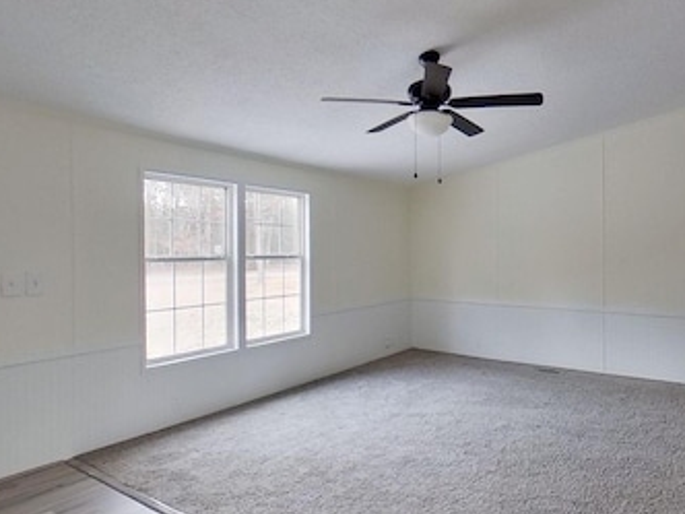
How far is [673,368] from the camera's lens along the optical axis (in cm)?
503

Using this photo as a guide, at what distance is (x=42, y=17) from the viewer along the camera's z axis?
264cm

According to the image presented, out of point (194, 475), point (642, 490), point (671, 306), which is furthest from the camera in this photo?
point (671, 306)

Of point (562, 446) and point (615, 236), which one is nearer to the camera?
point (562, 446)

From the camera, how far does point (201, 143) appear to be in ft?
14.9

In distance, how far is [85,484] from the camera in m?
3.29

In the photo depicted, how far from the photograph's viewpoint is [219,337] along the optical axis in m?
4.86

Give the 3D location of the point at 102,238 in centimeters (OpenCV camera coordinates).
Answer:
(-165, -11, 397)

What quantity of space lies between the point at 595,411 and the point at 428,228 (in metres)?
3.56

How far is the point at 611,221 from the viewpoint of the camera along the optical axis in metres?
5.52

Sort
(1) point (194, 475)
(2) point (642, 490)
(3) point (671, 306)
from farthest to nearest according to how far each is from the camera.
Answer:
1. (3) point (671, 306)
2. (1) point (194, 475)
3. (2) point (642, 490)

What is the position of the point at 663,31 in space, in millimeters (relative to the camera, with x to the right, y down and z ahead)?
(2106, -1462, 3345)

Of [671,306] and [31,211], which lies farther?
[671,306]

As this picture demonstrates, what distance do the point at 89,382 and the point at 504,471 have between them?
2855 millimetres

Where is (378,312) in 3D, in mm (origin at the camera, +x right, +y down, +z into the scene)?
(504, 729, 6779)

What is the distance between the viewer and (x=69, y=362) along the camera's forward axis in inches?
147

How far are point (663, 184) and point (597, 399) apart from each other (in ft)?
7.63

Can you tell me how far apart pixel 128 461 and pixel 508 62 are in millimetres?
3670

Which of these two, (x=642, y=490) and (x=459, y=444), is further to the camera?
(x=459, y=444)

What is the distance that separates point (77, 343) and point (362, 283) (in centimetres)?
341

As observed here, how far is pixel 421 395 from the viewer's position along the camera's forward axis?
494 centimetres

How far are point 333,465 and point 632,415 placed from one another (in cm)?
253

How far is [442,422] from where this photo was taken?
4.13 meters
